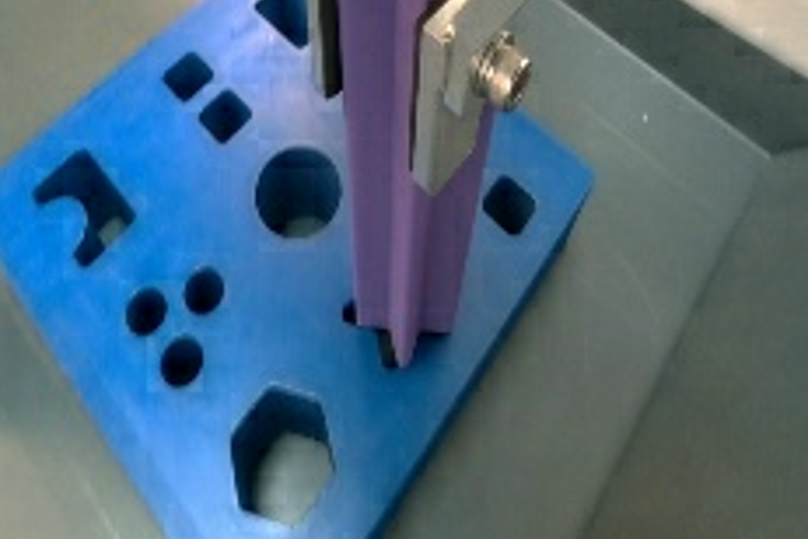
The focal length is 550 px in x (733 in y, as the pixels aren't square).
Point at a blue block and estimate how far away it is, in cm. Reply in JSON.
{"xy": [162, 222], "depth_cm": 26.7}
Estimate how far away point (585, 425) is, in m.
0.28
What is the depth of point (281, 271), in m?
0.26
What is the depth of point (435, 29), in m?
0.11
